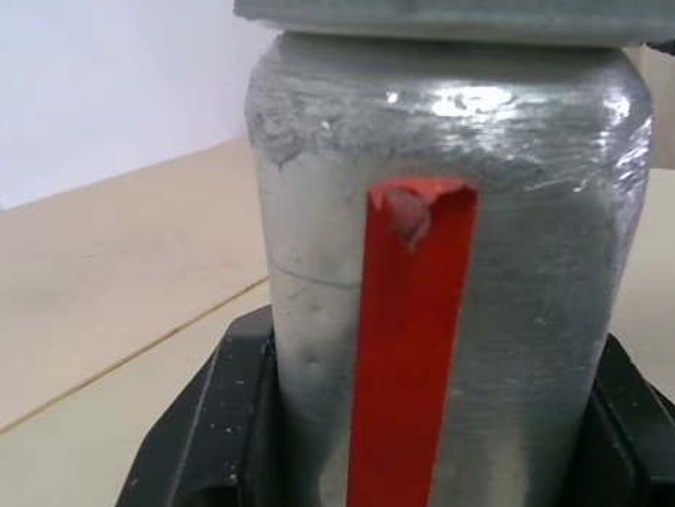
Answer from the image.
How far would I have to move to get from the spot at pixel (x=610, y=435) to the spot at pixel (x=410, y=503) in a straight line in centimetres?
2.3 centimetres
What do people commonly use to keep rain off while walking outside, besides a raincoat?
An umbrella
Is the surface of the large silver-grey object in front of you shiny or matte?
Shiny
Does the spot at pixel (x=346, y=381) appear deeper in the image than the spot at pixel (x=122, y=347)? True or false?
False
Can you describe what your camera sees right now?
A silver-grey container-like object with a coloured strip down its front fills most of my view, with a flat grey piece on top. Black gripper parts are visible on either side of it. Behind it are a pale beige surface with a thin line across it and a whitish area beyond.
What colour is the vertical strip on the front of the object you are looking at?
Bright red
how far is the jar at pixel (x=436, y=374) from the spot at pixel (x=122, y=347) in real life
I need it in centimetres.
30.4 centimetres
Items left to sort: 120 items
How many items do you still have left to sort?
I have 120 items left to sort.
